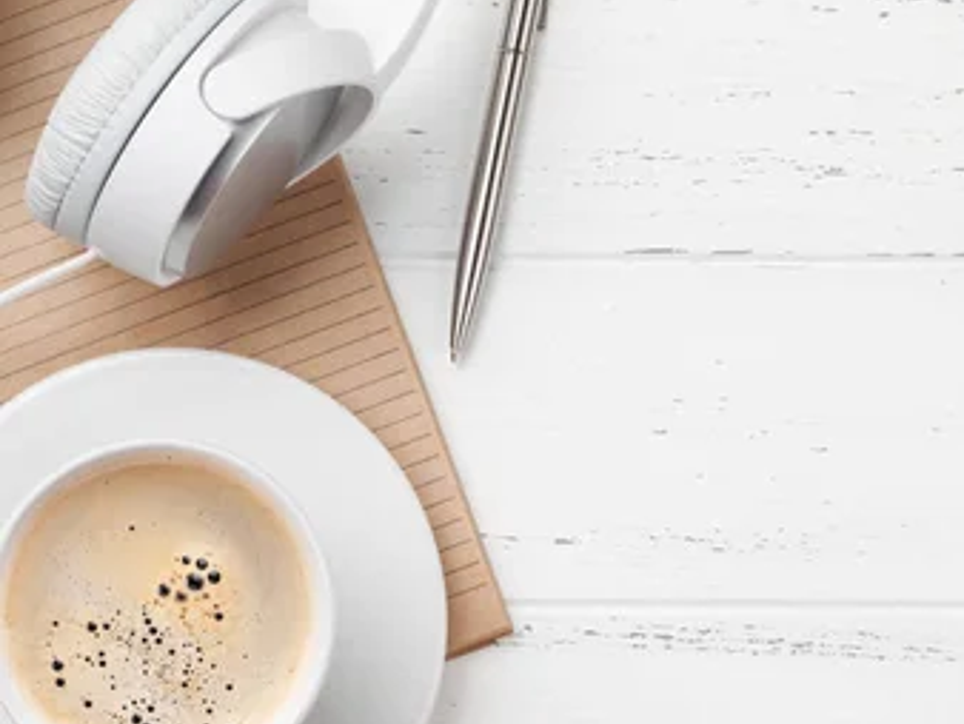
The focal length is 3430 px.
* **the pen barrel at [489, 189] maximum length (meters):** 0.08
* **real distance the silver pen at [509, 84] to the pen barrel at [489, 189] (meters):** 0.03
* **the pen barrel at [489, 189] camera distance (meters):** 0.87
* **the headphone ear cup at [132, 75] distance to camera (meters):** 0.81
